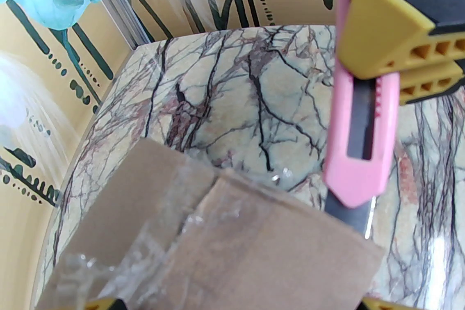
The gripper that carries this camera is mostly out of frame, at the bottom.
Operator: gripper pushed 1 centimeter where it points... still short of the knife at (361, 143)?
Robot: Yes.
Operator: how much to move the arm left or right and up or down so it lines up with the knife at (361, 143)
Reply in plain English.
Robot: The move is 5.0 centimeters to the right and 5.3 centimeters up.
Operator: which direction should the robot hand go, and how much, to face the box at (229, 291) straight on
Reply in plain English.
Robot: Go 0.2 centimeters to the right and 0.9 centimeters up.
Operator: How far from the camera would you say the box at (229, 291) is? Reply in plain English.
Robot: It's roughly 8.8 centimeters from the lens.
